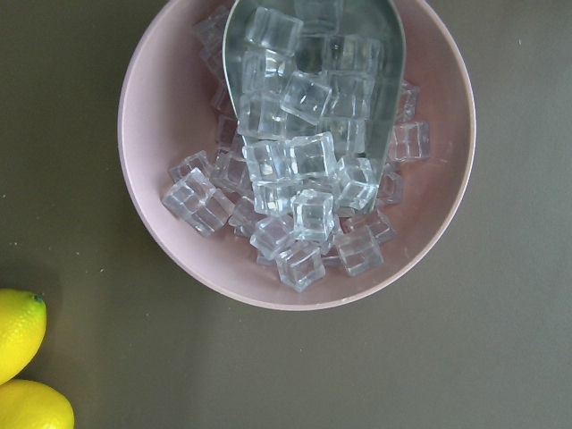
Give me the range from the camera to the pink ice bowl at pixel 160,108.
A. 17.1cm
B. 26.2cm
B
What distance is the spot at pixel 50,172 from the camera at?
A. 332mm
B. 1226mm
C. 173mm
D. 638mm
A
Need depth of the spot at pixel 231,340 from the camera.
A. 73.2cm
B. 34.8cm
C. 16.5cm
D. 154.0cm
B
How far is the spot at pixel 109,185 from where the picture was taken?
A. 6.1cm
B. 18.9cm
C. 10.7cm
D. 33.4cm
D
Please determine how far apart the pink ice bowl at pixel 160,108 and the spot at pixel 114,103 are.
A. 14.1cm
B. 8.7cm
B
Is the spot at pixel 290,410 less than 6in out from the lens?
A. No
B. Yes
A
